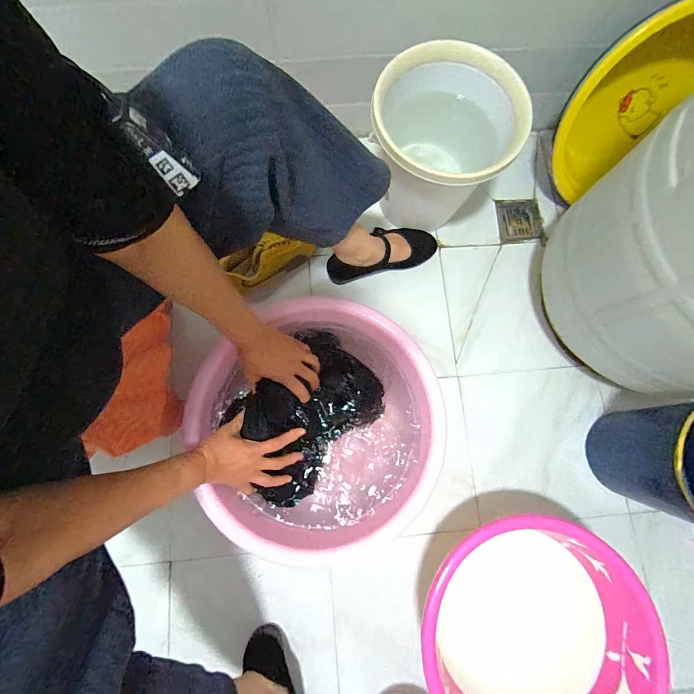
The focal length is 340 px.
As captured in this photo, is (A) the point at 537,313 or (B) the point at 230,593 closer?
(B) the point at 230,593

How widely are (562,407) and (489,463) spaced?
7.85 inches

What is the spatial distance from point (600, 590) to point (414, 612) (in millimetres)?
314

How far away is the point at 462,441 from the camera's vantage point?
69.5 cm

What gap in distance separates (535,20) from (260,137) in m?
0.611

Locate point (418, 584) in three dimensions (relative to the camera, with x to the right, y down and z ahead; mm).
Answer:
(134, 444, 638)

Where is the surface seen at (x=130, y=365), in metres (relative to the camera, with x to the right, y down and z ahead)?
(-0.353, 0.030, 0.556)

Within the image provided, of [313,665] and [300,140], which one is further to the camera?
[313,665]

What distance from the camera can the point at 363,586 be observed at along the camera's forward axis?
0.633 meters

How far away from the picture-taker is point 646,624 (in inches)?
20.26

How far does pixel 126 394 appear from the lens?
54.1 centimetres

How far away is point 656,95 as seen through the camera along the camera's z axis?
2.277 feet

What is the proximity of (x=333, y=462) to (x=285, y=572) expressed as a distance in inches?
9.53

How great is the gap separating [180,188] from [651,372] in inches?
27.81

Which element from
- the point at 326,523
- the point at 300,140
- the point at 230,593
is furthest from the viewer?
the point at 230,593

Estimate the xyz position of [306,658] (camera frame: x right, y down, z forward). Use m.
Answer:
(-0.072, 0.559, 0.612)

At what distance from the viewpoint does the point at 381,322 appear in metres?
0.595

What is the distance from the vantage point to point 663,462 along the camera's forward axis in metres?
0.551

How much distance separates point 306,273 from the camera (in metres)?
0.756

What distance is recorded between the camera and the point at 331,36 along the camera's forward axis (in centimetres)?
60.4

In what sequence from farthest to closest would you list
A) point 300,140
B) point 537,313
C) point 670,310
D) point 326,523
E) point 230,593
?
point 537,313 > point 230,593 > point 326,523 > point 670,310 > point 300,140

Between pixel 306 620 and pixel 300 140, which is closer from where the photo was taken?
pixel 300 140

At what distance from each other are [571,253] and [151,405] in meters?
0.785
